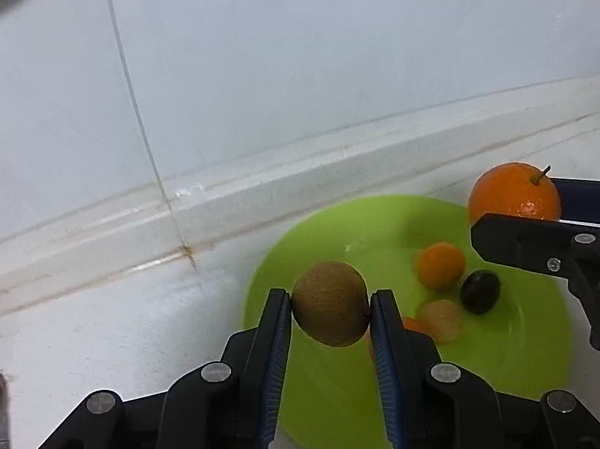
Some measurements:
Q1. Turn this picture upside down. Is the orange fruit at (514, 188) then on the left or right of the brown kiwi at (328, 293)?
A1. left

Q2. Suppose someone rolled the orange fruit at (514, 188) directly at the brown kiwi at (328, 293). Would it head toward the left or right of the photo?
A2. left

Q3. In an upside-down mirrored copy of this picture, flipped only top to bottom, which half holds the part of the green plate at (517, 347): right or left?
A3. right

